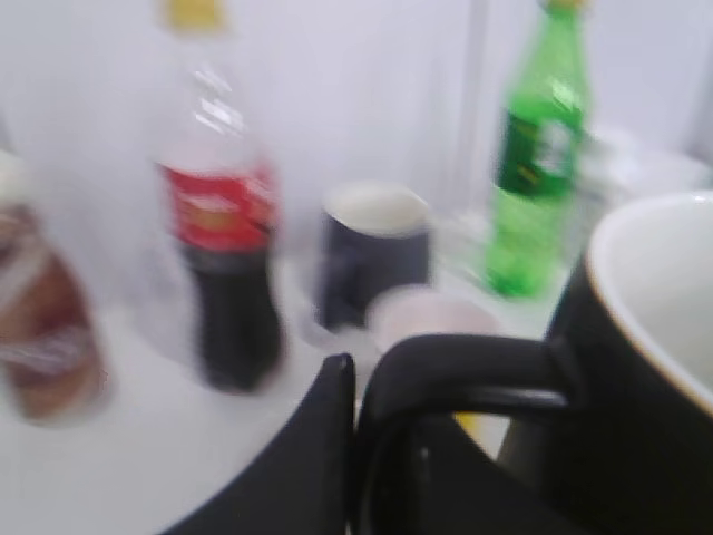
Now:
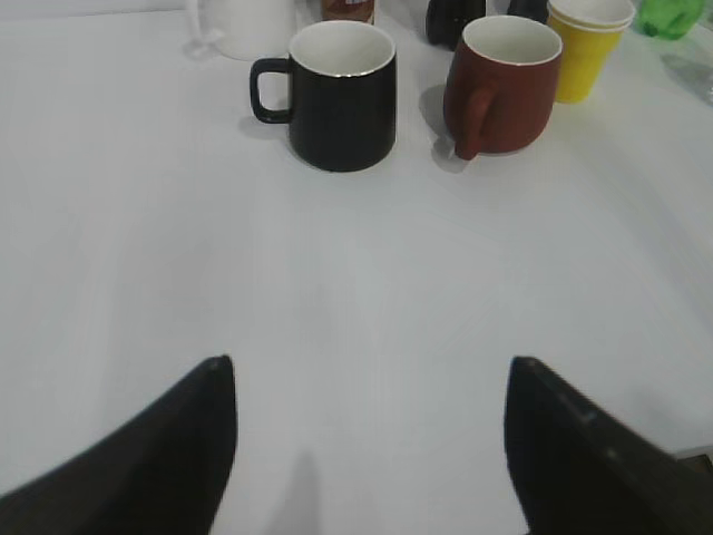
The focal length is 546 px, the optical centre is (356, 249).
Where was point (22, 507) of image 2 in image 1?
on the gripper
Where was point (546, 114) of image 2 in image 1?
out of view
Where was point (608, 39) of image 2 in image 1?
hidden
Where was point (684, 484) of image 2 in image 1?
on the gripper
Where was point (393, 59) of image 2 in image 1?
out of view
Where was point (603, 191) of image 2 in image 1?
out of view
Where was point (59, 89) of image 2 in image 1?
out of view
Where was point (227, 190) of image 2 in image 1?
out of view
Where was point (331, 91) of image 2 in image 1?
out of view
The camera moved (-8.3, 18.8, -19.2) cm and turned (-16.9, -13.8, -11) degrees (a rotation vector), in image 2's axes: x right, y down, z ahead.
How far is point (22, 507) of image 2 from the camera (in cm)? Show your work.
Same point in image 1: it moves with the camera, so can't triangulate
Depth ≈ 6.5 cm
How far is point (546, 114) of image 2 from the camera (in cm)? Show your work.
Same point in image 1: out of view, so can't triangulate
Depth ≈ 44.3 cm
